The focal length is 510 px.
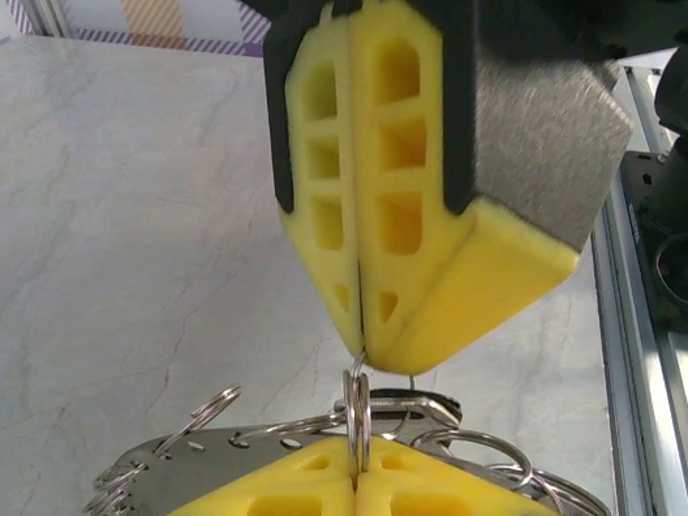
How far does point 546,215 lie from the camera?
0.261 feet

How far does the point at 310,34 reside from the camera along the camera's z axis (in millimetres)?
95

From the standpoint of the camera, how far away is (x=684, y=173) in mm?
320

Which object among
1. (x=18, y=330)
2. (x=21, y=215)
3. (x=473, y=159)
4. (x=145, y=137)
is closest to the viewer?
(x=473, y=159)

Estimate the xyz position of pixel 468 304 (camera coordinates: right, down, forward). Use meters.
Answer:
(0.021, 0.008, 0.084)

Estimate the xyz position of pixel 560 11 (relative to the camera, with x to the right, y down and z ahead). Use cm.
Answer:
(3.3, -3.8, 7.9)

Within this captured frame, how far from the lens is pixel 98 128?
1.637 ft

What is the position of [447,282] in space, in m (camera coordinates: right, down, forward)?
(0.016, 0.004, 0.079)

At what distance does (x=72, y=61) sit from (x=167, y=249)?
0.404m

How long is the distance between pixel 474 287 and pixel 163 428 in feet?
0.747

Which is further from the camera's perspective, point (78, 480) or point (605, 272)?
point (605, 272)

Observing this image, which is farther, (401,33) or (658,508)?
(658,508)

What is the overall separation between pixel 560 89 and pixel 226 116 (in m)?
0.475

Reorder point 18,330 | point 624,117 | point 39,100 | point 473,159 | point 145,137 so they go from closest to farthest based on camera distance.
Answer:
point 473,159
point 624,117
point 18,330
point 145,137
point 39,100

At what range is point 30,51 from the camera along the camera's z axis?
25.78 inches

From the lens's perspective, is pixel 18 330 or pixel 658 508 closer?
pixel 658 508

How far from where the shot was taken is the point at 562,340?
0.977ft

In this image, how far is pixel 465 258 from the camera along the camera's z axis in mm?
75

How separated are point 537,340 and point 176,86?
46.8 centimetres

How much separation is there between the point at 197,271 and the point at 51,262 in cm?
10.5

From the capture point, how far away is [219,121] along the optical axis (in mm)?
506

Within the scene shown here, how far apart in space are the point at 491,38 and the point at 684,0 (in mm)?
50

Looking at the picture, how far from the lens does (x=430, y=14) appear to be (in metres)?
0.073
